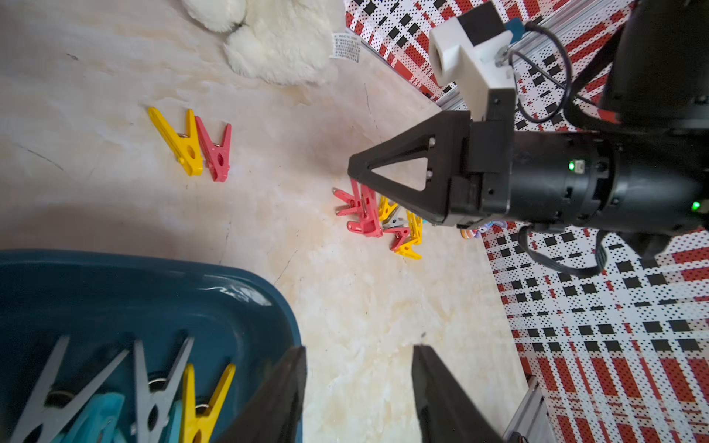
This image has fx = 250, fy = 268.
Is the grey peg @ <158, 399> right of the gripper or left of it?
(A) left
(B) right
(A) left

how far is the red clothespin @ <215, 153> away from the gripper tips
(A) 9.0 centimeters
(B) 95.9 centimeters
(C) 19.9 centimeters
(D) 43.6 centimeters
(C) 19.9 centimeters

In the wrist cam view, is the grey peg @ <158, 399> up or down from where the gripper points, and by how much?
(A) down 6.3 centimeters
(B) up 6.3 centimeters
(A) down 6.3 centimeters

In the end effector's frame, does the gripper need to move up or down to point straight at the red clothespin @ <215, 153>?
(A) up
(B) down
(A) up

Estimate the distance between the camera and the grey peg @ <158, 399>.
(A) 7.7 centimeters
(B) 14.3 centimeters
(B) 14.3 centimeters

